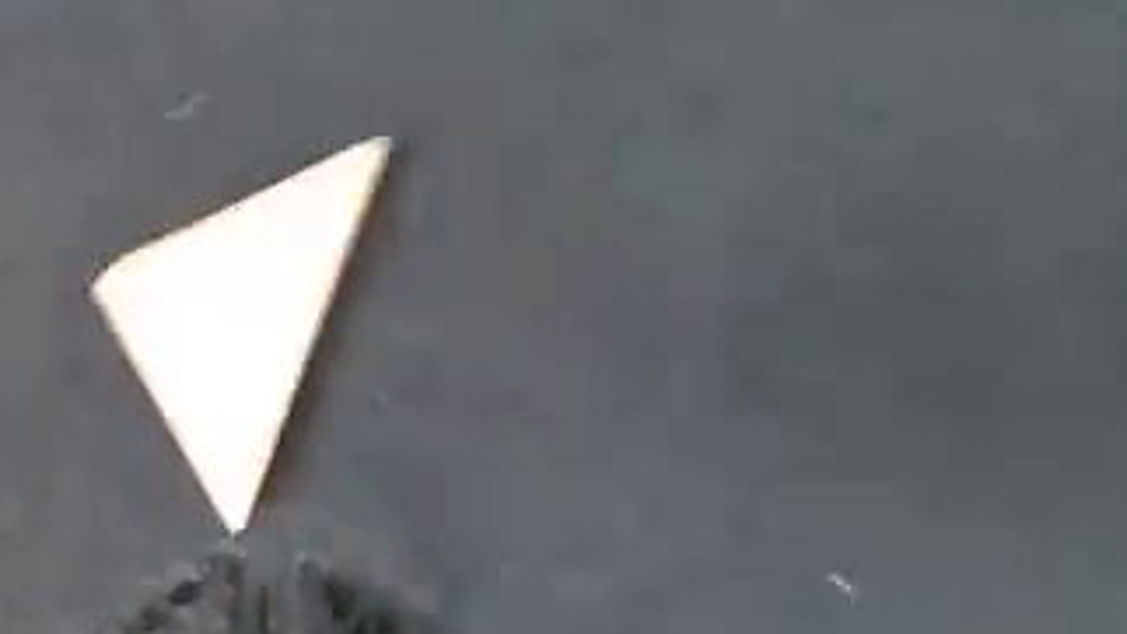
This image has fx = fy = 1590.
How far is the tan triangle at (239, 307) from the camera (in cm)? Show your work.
Actual span ≈ 2.5 cm
Edge pixels: (118, 261), (314, 336)
Span in pixels = √((314 - 118)² + (336 - 261)²) = 210 px
Depth = focal length × actual span / span in pixels = 1590 × 2.5 / 210 = 18.9 cm
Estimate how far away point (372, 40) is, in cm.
18.1
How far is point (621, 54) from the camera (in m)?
0.183
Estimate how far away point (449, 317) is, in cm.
19.3
